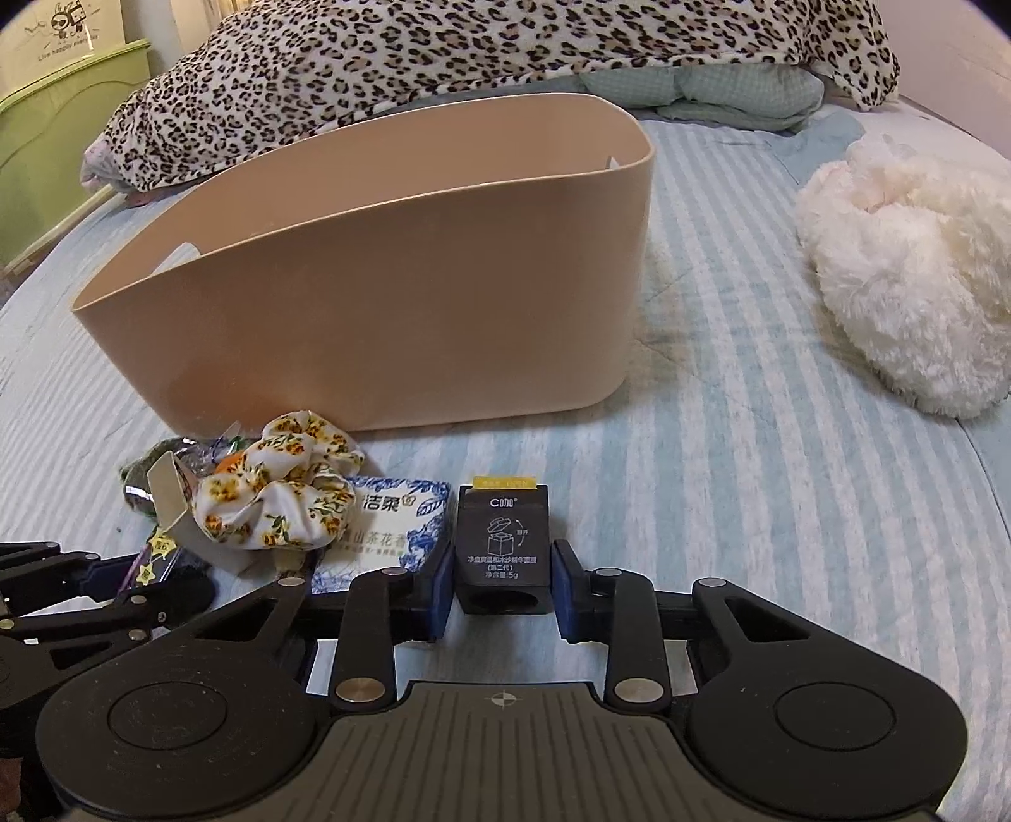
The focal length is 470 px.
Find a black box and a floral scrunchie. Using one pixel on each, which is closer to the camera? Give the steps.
Black box: at (503, 543), depth ~ 13.3 cm
Floral scrunchie: at (284, 480), depth ~ 16.6 cm
Depths: 13.3 < 16.6
Closer: black box
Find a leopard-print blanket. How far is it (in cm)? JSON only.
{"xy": [474, 57], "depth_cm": 48.8}
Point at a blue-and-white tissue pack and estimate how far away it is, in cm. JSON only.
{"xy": [392, 525], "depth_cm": 17.1}
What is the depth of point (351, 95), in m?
0.539
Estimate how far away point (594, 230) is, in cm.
14.0
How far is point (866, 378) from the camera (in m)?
0.213
